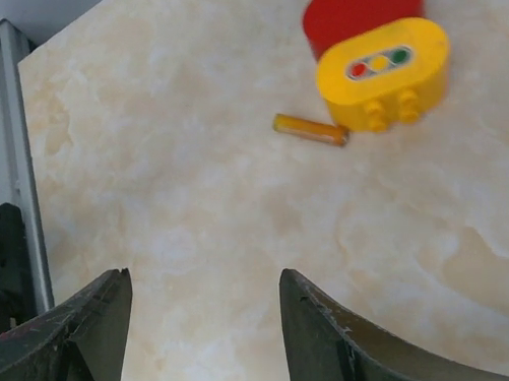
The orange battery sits 5.3 in from the gripper's fingertips.
